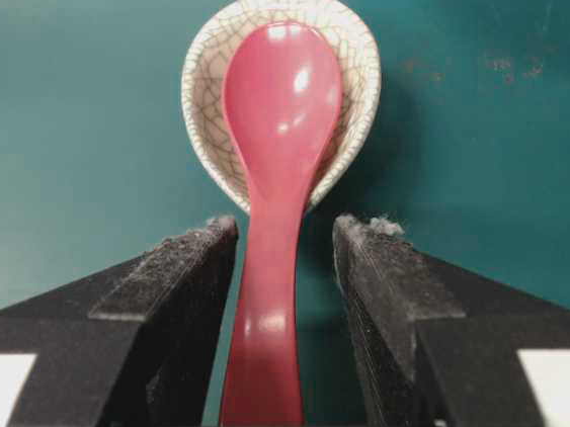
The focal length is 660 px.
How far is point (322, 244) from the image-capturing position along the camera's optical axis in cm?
20.3

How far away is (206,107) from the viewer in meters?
0.21

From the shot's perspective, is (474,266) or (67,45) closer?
(474,266)

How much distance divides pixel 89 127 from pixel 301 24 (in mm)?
84

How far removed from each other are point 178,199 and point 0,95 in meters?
0.09

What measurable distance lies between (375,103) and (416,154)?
34 mm

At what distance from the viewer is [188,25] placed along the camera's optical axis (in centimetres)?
26.2

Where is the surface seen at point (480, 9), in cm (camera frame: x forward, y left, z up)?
(25.0, -7.5, 7.8)

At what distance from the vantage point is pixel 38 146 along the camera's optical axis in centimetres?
23.5

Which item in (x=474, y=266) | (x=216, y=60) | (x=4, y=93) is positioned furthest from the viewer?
(x=4, y=93)

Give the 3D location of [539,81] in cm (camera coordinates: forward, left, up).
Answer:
(22.9, -8.9, 4.6)

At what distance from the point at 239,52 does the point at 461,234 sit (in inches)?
3.65

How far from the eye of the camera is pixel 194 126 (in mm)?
198

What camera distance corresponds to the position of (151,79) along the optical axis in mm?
248

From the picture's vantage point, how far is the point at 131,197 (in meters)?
0.22

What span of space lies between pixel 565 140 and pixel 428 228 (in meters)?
0.06

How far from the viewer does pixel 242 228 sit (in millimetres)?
207

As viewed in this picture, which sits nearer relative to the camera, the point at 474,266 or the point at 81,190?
the point at 474,266

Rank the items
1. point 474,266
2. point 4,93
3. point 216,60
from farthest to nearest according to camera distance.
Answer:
point 4,93 > point 216,60 > point 474,266

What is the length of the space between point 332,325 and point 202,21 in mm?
139

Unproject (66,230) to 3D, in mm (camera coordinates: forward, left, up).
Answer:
(214, 71, -5)

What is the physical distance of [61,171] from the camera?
22.7 cm

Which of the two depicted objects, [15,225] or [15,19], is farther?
[15,19]
